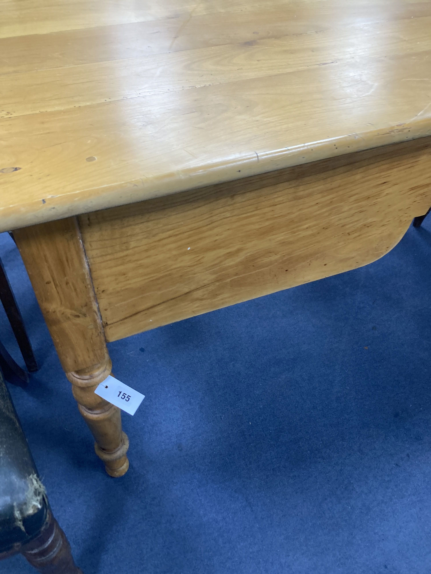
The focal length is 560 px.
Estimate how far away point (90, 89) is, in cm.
113.2
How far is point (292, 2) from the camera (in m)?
1.506
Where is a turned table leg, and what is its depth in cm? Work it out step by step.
Pixel: (75, 328)
Edge pixels: (43, 224), (119, 475)
Size in the image = √((119 - 43)² + (475 - 224)²) = 262 px
Actual size ≈ 52.0 cm
Depth = focal length · actual size / size in the image = 560 · 52.0 / 262 = 111.1 cm
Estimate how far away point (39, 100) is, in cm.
110.0
